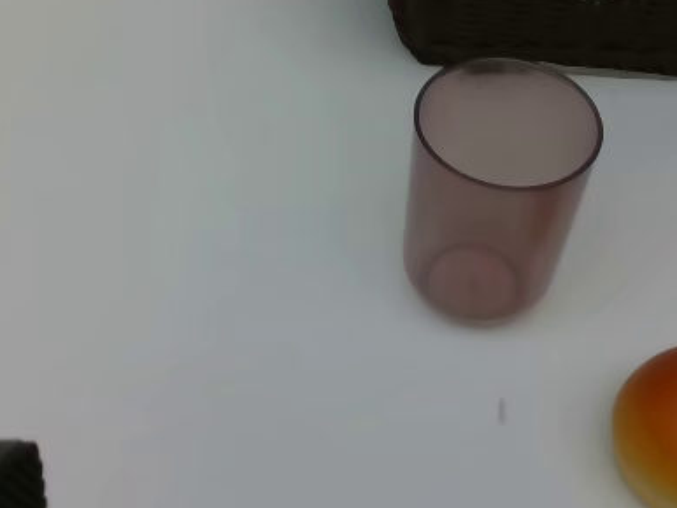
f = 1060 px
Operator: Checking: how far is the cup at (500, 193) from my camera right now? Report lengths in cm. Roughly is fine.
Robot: 38 cm, roughly.
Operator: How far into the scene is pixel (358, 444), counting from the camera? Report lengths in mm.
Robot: Pixel (358, 444) sits about 425 mm away.
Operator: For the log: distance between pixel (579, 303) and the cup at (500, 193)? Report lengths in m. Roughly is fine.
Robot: roughly 0.11 m
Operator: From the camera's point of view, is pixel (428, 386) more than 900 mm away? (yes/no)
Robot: no
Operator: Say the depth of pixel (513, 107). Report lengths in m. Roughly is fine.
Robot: It's roughly 0.43 m from the lens.
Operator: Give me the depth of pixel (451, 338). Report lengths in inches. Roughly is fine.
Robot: Close to 18 in.
